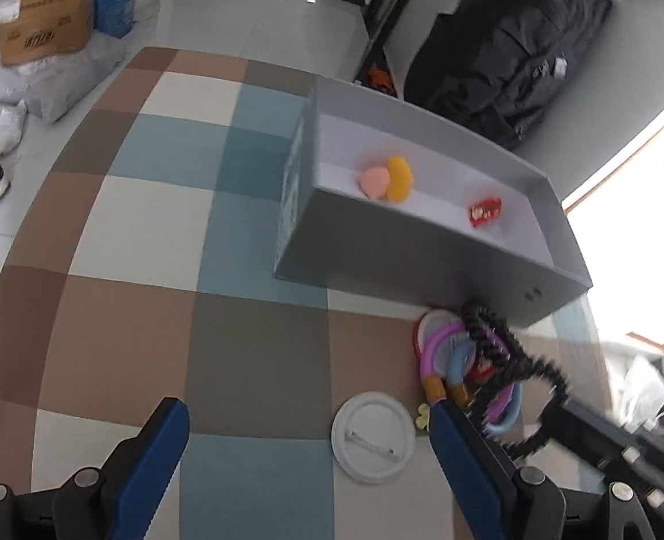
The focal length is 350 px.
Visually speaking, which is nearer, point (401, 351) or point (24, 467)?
point (24, 467)

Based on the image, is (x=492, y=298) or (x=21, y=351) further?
(x=492, y=298)

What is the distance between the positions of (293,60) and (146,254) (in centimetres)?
126.1

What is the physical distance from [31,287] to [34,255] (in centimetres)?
1.8

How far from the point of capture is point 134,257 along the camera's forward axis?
0.481 ft

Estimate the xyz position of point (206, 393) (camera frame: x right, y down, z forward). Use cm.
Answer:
(-5.0, 4.9, 13.0)

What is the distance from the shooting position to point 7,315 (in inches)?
4.21

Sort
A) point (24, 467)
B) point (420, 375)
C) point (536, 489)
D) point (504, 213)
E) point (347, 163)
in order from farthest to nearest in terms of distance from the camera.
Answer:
1. point (504, 213)
2. point (347, 163)
3. point (420, 375)
4. point (24, 467)
5. point (536, 489)

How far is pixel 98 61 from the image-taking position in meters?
0.70

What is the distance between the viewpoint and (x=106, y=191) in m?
0.16

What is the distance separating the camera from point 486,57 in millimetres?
413

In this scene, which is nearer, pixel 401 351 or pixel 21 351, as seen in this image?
pixel 21 351

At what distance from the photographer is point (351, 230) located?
0.459 feet

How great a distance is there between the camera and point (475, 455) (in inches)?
3.02

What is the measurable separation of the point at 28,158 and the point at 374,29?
5.657ft

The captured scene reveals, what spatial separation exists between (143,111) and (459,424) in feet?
0.81

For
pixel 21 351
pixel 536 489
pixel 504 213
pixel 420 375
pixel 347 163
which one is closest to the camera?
pixel 536 489

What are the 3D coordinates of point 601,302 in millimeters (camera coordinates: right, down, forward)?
(644, 53, 662)

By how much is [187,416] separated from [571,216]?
0.57m

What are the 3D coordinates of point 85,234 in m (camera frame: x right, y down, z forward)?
(-0.119, -0.021, 0.142)

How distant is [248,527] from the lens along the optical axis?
107 mm

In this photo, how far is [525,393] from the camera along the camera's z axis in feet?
0.63

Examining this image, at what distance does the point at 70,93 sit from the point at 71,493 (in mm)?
994
